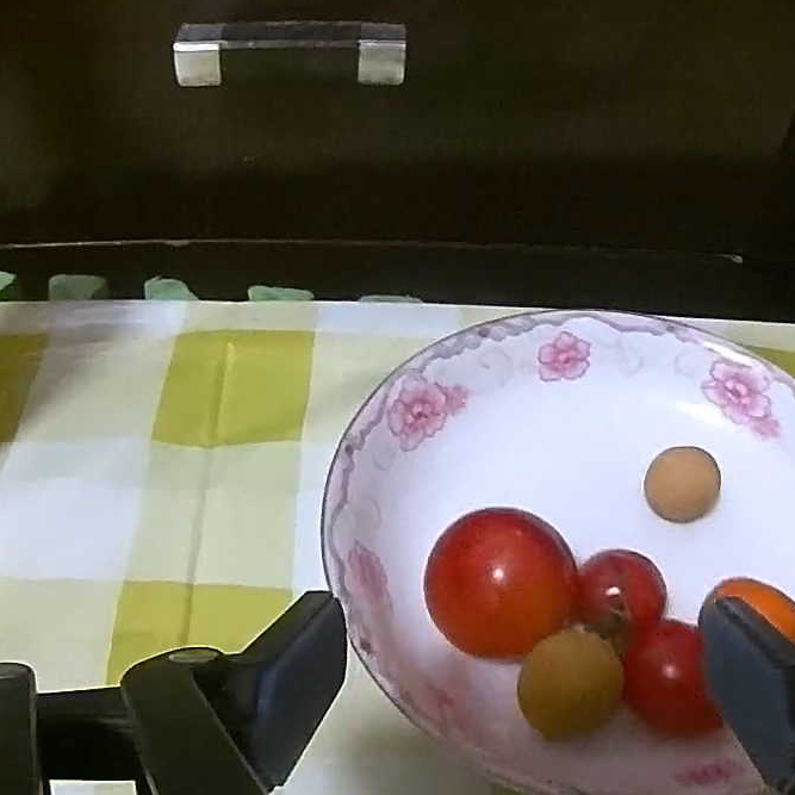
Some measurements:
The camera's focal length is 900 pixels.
The large red tomato at [503, 563] is approximately 4.1 centimeters in width.
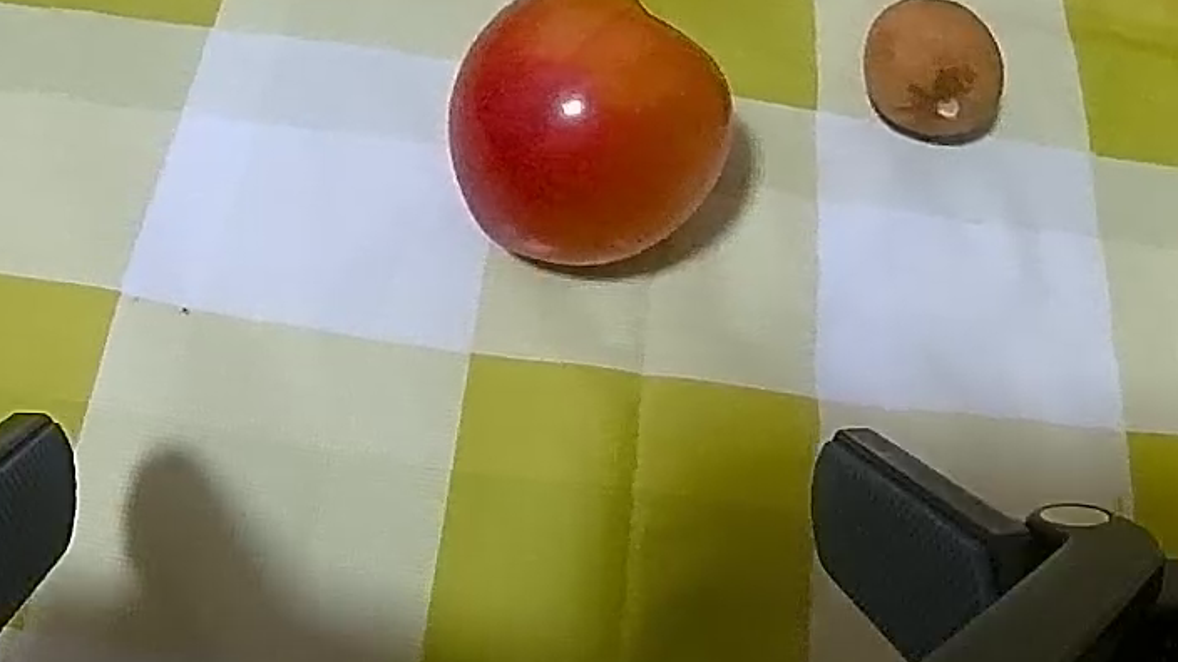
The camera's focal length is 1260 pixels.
The big red tomato at [588, 116] is approximately 4.2 centimeters in width.
